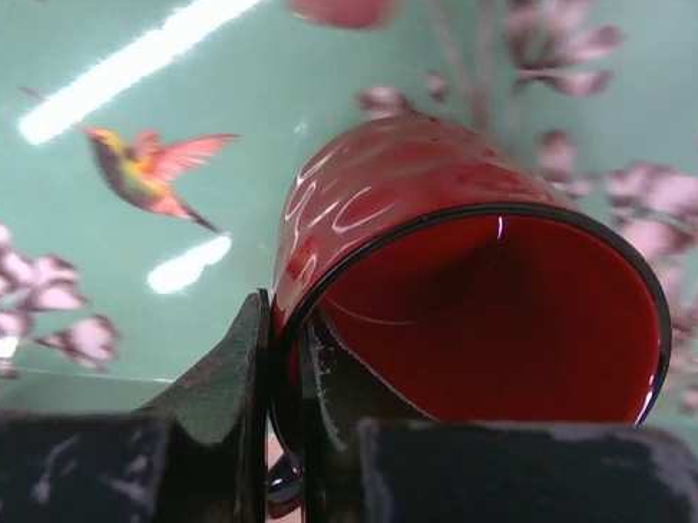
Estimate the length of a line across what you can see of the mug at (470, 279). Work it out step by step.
Actual span ≈ 7.5 cm
Edges: (273, 328), (625, 242)
Apparent span = sqrt((625 - 273)^2 + (328 - 242)^2) = 362 px
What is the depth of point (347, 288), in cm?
19.9
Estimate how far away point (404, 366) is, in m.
0.18
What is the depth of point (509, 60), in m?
0.19
